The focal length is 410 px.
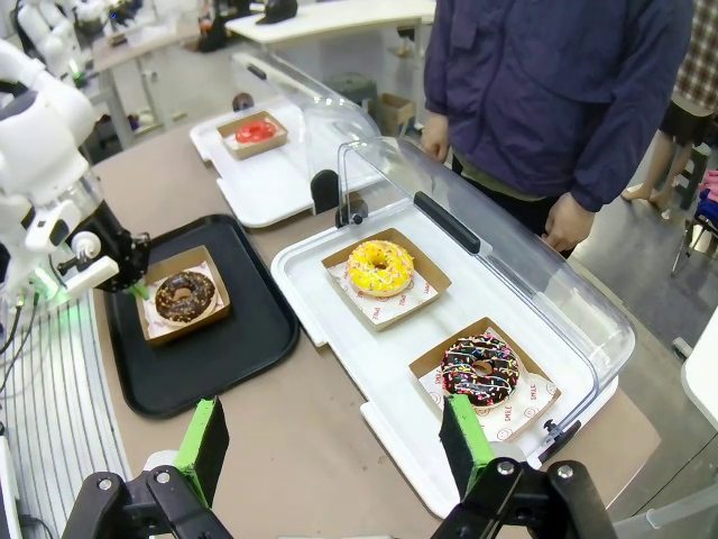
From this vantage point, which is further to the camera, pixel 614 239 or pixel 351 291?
pixel 614 239

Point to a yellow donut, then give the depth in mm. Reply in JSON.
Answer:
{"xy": [380, 268], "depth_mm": 580}

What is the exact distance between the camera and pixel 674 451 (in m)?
1.070

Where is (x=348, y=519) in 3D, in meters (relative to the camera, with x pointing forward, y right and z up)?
(0.390, -0.005, -0.254)

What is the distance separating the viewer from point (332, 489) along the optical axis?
417mm

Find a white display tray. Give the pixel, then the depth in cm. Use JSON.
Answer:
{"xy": [338, 326], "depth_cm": 55.5}

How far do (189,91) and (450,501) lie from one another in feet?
9.332

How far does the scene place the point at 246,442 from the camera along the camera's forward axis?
475 mm

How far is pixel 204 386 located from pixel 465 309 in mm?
362

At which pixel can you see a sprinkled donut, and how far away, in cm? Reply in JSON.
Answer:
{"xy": [481, 368], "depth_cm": 45.5}

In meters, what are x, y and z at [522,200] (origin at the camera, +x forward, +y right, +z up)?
(0.723, 0.322, 0.155)

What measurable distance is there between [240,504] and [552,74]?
72.0 centimetres

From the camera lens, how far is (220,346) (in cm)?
55.5

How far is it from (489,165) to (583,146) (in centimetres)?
17.9

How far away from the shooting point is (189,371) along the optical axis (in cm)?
53.3

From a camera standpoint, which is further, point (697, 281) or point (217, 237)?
point (697, 281)

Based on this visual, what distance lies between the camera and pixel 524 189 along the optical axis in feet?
2.194

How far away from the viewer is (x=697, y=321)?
54.46 inches

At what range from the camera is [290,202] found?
0.719 m

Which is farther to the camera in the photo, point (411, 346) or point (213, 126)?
point (213, 126)
